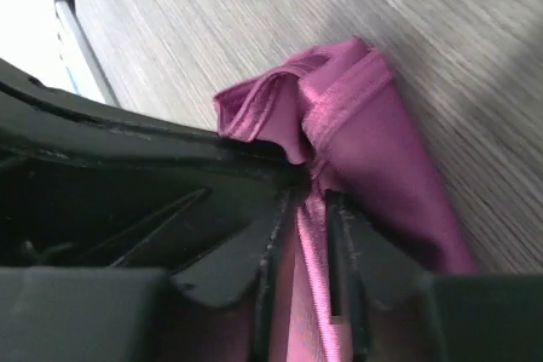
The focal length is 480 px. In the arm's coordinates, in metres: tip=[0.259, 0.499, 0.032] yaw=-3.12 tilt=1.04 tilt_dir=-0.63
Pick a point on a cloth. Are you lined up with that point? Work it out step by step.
Cloth: pixel (330, 105)
Spot straight below the gripper: (311, 201)
Offset right in the image ≈ 0.020 m
Offset up in the image ≈ 0.037 m
Image right, in the arm's axes = (cos(yaw), sin(yaw)) = (cos(-3.12), sin(-3.12)) = (-1.000, -0.022)
Image up, in the arm's axes = (-sin(yaw), cos(yaw)) = (0.022, -1.000)
Move = offset right * image right + offset up * image up = 0.020 * (-1.000, -0.022) + 0.037 * (0.022, -1.000) = (-0.019, -0.037) m
Target = tip + move = (0.259, 0.499) + (-0.019, -0.037) = (0.240, 0.462) m
Length of the move = sqrt((-0.019)^2 + (-0.037)^2) = 0.042 m
Lined up (within 0.02 m)? 0.042 >= 0.02, so no
